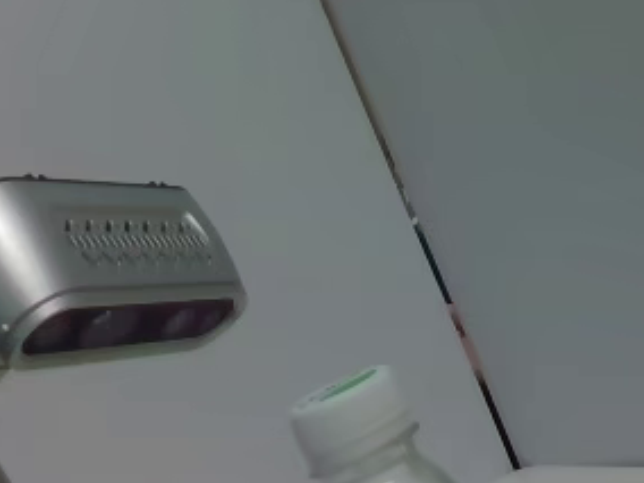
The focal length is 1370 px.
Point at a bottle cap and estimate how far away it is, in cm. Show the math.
Location: (359, 413)
Edge pixels: (300, 443), (400, 394)
Span in pixels = √((400 - 300)² + (443 - 394)²) = 111 px
Real span ≈ 3.1 cm
Depth = focal length × real span / span in pixels = 1370 × 3.1 / 111 = 38.3 cm
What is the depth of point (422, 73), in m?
0.90
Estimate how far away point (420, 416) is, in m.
0.93
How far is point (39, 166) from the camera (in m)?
0.86
